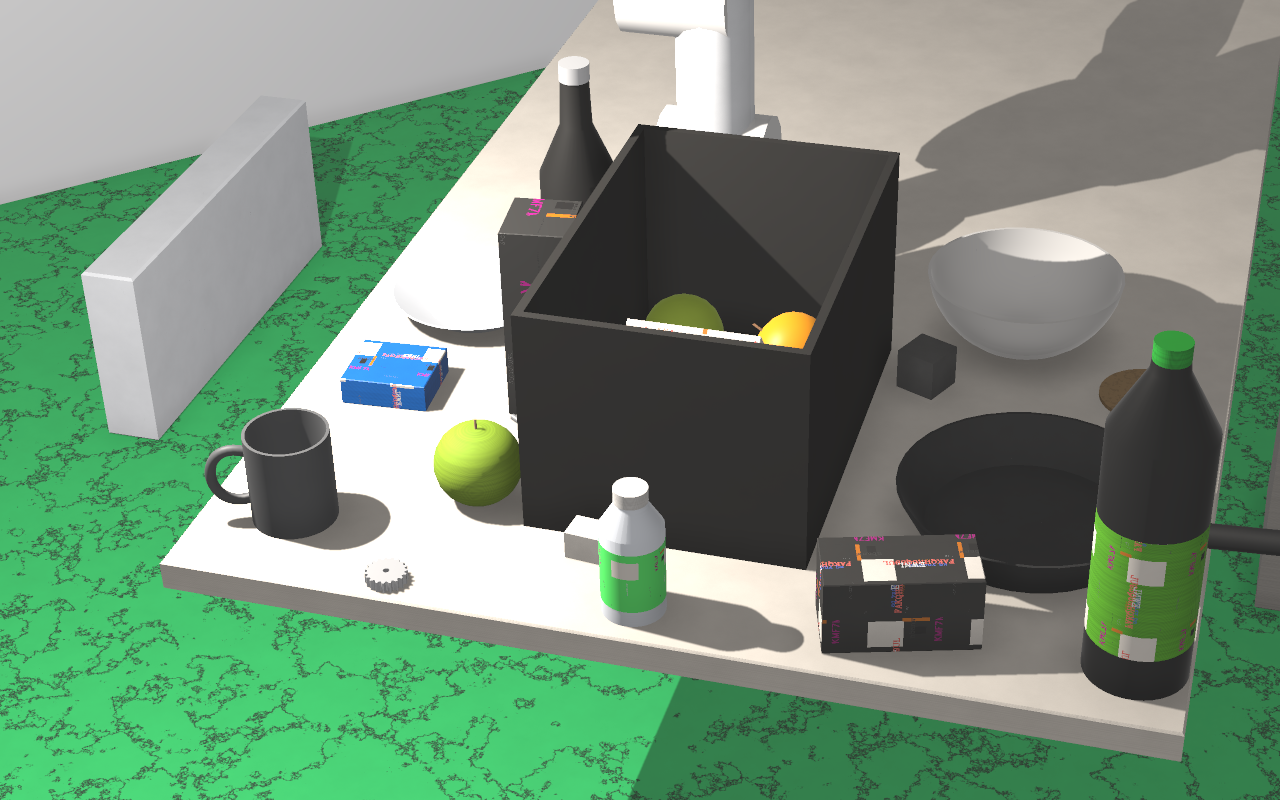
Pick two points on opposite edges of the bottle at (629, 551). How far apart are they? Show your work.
Real span ≈ 5.5 cm
Endpoints: (599, 552), (665, 551)
Span in the image = √((665 − 599)² + (552 − 551)²) = 66 px
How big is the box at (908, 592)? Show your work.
Real span ≈ 13.7 cm
Endpoints: (816, 595), (985, 591)
Span in the image = √((985 − 816)² + (595 − 591)²) = 169 px
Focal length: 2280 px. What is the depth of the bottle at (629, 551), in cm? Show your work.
Depth = focal length × real span / span in the image = 2280 × 5.5 / 66 = 190.0 cm
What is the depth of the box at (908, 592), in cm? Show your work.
Depth = focal length × real span / span in the image = 2280 × 13.7 / 169 = 184.8 cm
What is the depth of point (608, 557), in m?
1.891
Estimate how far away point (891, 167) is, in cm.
214.2
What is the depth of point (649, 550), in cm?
188.3
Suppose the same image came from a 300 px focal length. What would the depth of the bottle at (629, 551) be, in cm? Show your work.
Depth = focal length × real span / span in the image = 300 × 5.5 / 66 = 25.0 cm
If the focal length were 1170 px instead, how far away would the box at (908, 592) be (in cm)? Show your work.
Depth = focal length × real span / span in the image = 1170 × 13.7 / 169 = 94.8 cm
